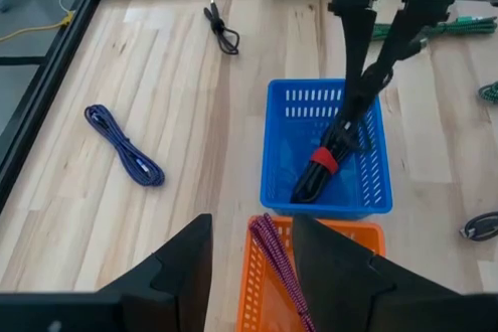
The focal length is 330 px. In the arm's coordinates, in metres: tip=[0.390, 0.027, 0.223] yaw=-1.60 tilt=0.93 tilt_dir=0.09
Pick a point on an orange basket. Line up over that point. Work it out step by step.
Orange basket: pixel (270, 331)
Going straight down, the gripper lands at: (275, 327)
Error right in the image ≈ -0.005 m
Error up in the image ≈ -0.003 m
Image right, in the arm's axes = (cos(yaw), sin(yaw)) = (cos(-1.60), sin(-1.60)) = (-0.029, -1.000)
Image up, in the arm's axes = (-sin(yaw), cos(yaw)) = (1.000, -0.029)
Move = error right × image right + error up × image up = -0.005 × (-0.029, -1.000) + (-0.003) × (1.000, -0.029) = (-0.003, 0.005) m
New position = tip + move = (0.390, 0.027) + (-0.003, 0.005) = (0.387, 0.032) m
Length of the move = √((-0.003)² + 0.005²) = 0.006 m
Lined up before the move (within 0.02 m)? 0.006 < 0.02, so yes
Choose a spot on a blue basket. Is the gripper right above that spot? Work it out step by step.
Blue basket: pixel (304, 101)
Going straight down, the gripper lands at: (275, 327)
Error right in the image ≈ 0.054 m
Error up in the image ≈ 0.234 m
Image right, in the arm's axes = (cos(yaw), sin(yaw)) = (cos(-1.60), sin(-1.60)) = (-0.029, -1.000)
Image up, in the arm's axes = (-sin(yaw), cos(yaw)) = (1.000, -0.029)
Move = error right × image right + error up × image up = 0.054 × (-0.029, -1.000) + 0.234 × (1.000, -0.029) = (0.232, -0.061) m
New position = tip + move = (0.390, 0.027) + (0.232, -0.061) = (0.622, -0.034) m
Length of the move = √(0.232² + (-0.061)²) = 0.240 m
Lined up (within 0.02 m)? 0.240 ≥ 0.02, so no
